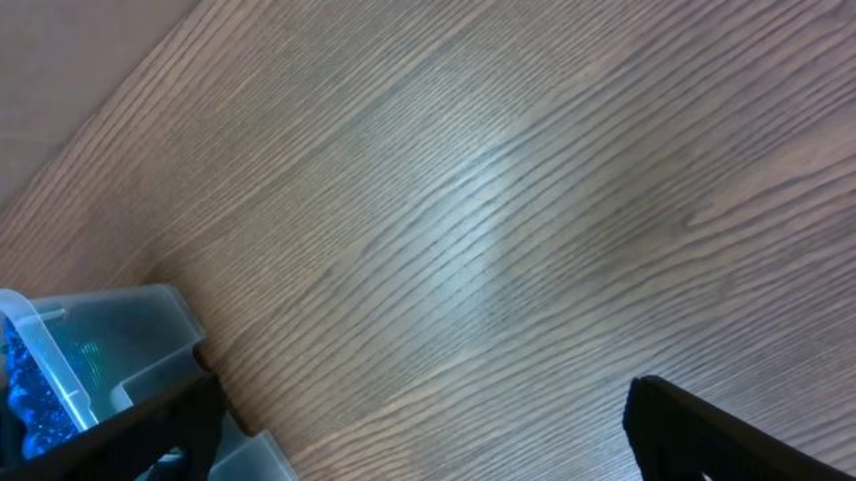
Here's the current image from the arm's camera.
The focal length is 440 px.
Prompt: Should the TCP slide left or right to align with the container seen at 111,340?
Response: left

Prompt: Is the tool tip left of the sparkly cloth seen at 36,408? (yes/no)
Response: no

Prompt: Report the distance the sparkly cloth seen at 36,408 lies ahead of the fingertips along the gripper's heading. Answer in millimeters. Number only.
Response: 152

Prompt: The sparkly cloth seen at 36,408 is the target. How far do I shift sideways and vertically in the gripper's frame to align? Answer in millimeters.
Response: left by 274, then down by 163

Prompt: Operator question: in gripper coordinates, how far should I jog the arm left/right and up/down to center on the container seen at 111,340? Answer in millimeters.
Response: left by 242, then down by 137

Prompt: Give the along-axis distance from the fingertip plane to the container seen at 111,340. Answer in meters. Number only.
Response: 0.195

